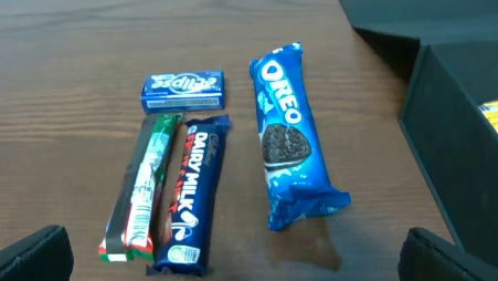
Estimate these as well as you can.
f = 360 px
Q: Please estimate how far the dark blue wrapper at (181,257) lies ahead of the gripper tips along its pointing axis. Roughly is fine.
A: About 4 inches, forward only.
Q: How far ahead of the fingertips, in the direction they point, is the Oreo packet at (304,197)? Roughly is fine.
A: 4 inches.
Q: What's the left-right separation from the fingertips to the Oreo packet at (304,197)? Roughly is fine.
A: Should be 2 inches right.
Q: If the end effector should aim straight at the dark blue wrapper at (181,257), what in-plane move is needed? Roughly is fine.
A: Needs 1 inch left and 4 inches down to point at the dark blue wrapper at (181,257).
